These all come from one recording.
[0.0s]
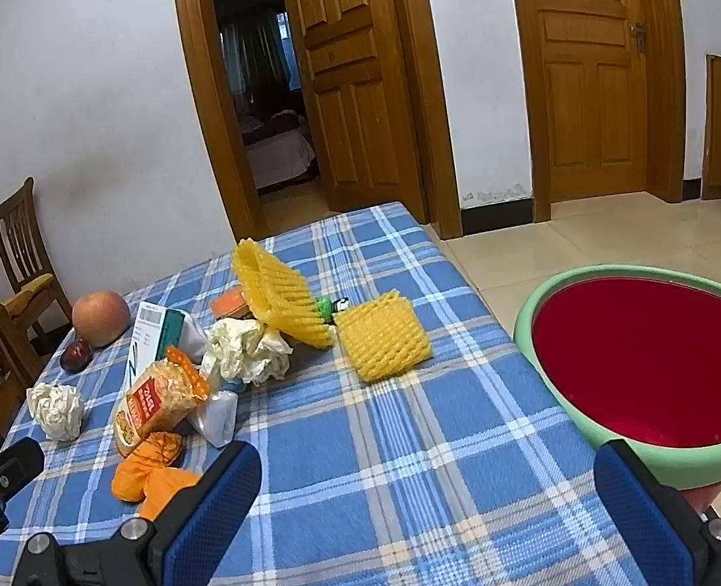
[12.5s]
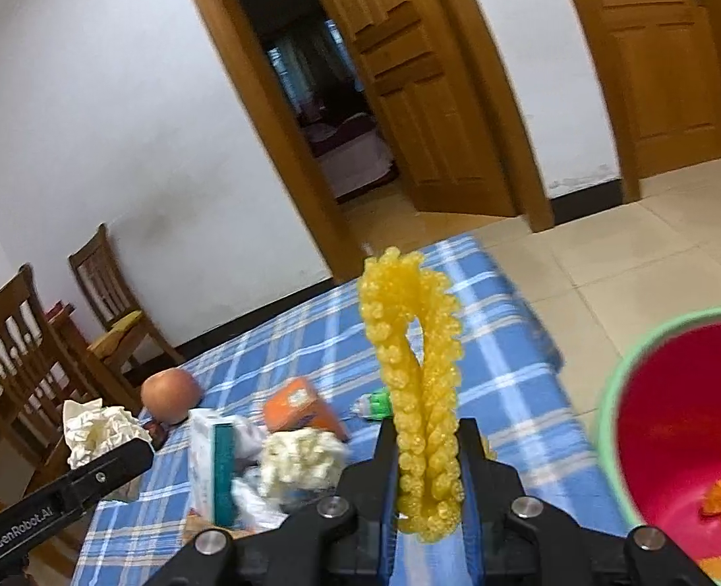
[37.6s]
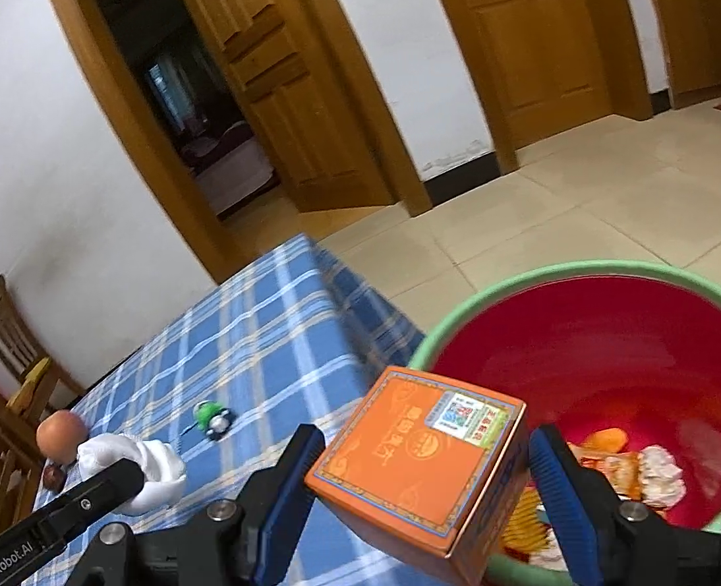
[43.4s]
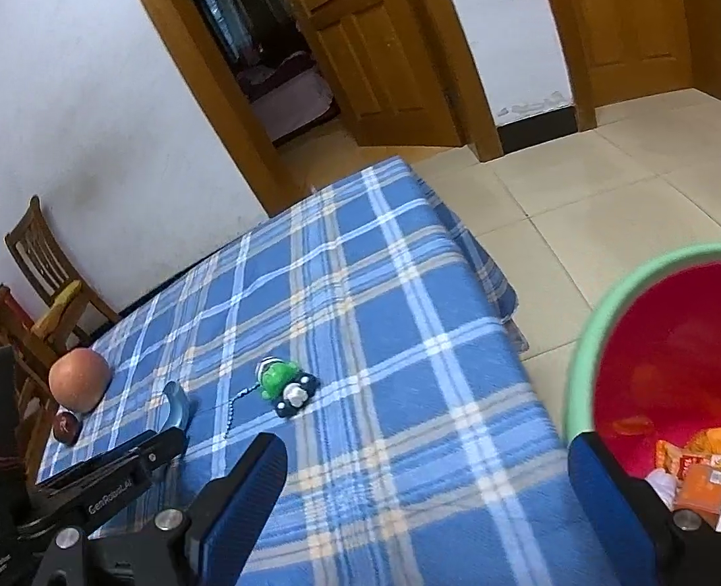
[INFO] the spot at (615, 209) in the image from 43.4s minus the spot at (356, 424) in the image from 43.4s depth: 0.82 m
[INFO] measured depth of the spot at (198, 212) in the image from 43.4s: 1.63 m
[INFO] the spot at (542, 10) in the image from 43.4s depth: 1.12 m
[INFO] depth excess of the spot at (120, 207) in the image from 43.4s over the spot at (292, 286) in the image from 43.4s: 1.24 m
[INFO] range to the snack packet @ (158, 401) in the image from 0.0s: 0.24 m
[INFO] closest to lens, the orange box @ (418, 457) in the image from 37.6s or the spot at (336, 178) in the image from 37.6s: The orange box @ (418, 457) in the image from 37.6s
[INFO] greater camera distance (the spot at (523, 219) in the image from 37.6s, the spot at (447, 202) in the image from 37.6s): The spot at (447, 202) in the image from 37.6s
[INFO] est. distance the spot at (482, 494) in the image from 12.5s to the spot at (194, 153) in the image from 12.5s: 1.80 m
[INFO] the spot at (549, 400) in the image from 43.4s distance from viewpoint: 0.72 m
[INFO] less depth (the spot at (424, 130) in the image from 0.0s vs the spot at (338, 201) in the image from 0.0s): The spot at (424, 130) in the image from 0.0s
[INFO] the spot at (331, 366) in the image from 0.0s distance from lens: 0.29 m
